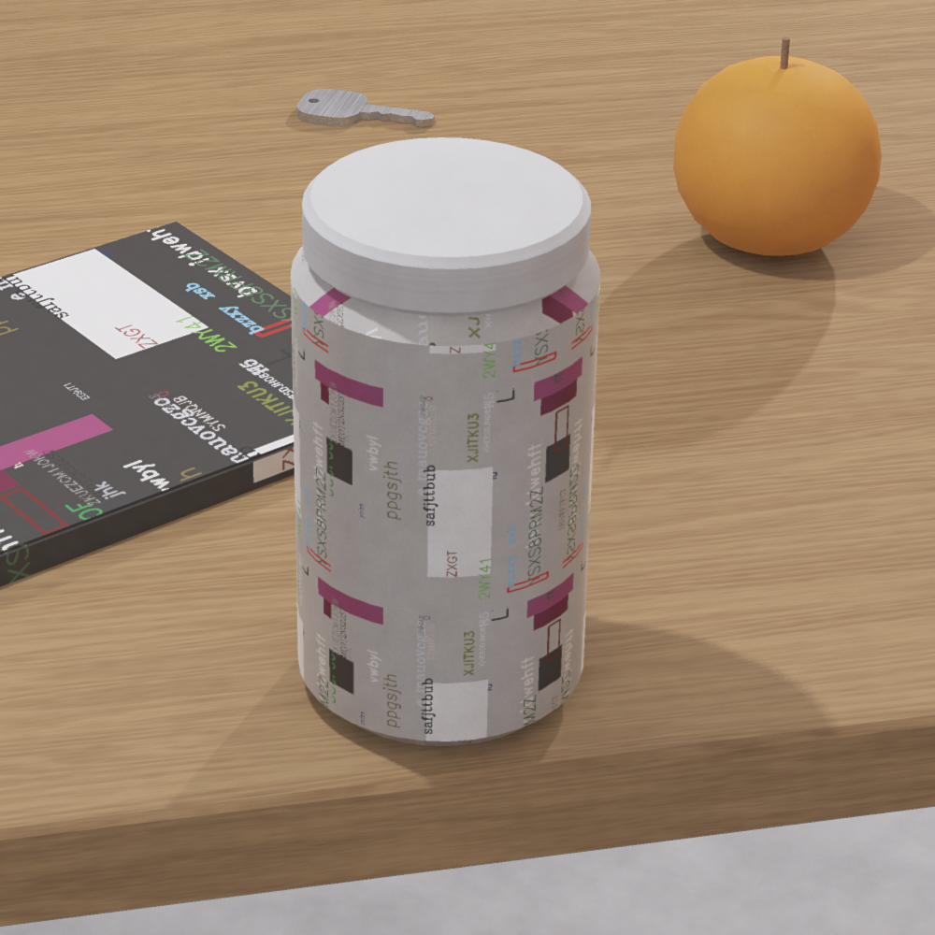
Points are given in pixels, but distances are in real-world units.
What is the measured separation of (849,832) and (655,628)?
53.09 inches

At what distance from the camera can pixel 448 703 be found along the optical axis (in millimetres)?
692

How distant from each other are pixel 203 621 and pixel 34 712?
0.057 meters

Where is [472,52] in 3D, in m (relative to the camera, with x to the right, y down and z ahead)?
(0.002, -0.158, 1.079)

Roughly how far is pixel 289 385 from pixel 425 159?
0.174 meters

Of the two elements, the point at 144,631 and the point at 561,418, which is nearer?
the point at 561,418

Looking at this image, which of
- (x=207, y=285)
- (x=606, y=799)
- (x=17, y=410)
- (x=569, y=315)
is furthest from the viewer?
(x=207, y=285)

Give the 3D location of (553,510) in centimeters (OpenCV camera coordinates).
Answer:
(2.0, 1.0, 67.6)

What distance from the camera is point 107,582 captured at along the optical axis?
766mm

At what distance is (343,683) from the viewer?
2.295 ft

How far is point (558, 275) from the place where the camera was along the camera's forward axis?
0.648 m

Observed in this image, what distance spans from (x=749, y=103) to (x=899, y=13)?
0.785ft

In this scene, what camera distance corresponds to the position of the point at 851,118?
0.906 meters

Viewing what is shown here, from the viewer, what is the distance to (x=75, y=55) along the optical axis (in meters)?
1.071

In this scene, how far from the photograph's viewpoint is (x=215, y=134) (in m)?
1.013

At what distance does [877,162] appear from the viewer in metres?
0.917

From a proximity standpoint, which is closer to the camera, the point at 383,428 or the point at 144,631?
the point at 383,428
